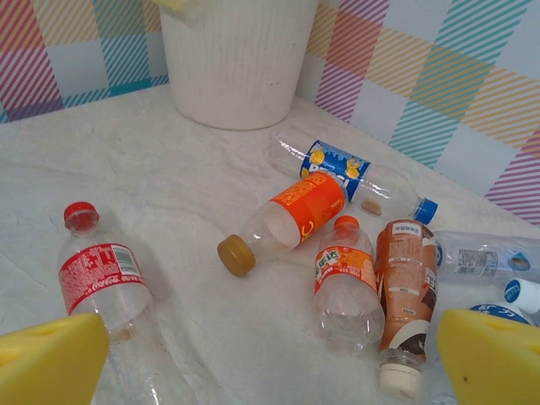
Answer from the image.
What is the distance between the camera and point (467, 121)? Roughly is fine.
About 49 cm from the camera.
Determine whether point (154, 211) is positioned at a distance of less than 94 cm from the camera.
yes
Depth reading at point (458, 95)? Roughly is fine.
About 49 cm from the camera.
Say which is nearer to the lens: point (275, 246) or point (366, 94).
That's point (275, 246).
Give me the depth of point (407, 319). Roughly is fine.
Approximately 28 cm.
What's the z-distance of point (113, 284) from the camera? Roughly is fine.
Point (113, 284) sits about 25 cm away.
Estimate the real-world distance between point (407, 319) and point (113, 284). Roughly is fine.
Best guess: 25 cm.
